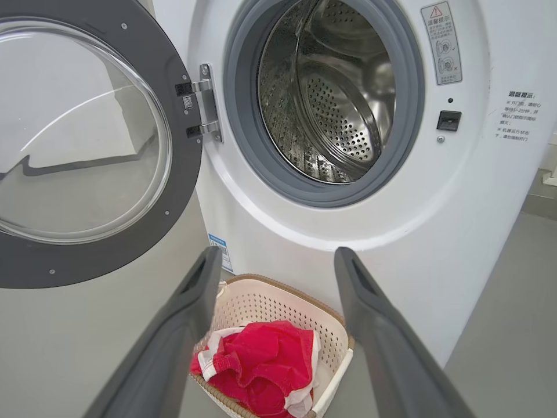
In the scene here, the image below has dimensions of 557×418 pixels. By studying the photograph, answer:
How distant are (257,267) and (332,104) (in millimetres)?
484

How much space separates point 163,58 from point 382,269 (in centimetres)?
48.8

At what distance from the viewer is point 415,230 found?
0.403 meters

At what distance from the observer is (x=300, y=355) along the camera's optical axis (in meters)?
0.479

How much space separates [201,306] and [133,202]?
18.18 inches

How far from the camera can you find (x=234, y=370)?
0.425 metres

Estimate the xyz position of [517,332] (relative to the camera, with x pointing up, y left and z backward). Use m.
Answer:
(-0.266, -0.514, -0.596)

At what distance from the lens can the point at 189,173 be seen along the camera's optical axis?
0.551 m

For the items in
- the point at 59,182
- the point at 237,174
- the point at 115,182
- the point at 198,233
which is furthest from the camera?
the point at 198,233

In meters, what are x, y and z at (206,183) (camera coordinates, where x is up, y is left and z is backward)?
(0.059, 0.166, -0.652)

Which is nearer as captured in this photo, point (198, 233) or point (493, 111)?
point (493, 111)

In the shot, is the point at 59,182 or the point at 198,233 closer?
the point at 59,182

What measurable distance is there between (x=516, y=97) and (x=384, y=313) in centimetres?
32.1

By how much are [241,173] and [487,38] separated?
42.9 centimetres

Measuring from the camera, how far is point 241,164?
0.584 m

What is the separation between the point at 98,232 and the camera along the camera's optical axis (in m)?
0.451

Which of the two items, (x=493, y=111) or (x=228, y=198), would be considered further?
(x=228, y=198)

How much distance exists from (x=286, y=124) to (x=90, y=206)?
0.533 meters

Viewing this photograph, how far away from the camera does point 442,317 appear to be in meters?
0.437

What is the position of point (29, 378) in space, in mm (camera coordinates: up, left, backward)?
(-375, 552, -563)

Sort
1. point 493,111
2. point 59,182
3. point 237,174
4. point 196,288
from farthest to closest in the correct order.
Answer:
point 237,174
point 59,182
point 493,111
point 196,288

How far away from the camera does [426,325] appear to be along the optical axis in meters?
0.461

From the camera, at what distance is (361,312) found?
0.081 meters
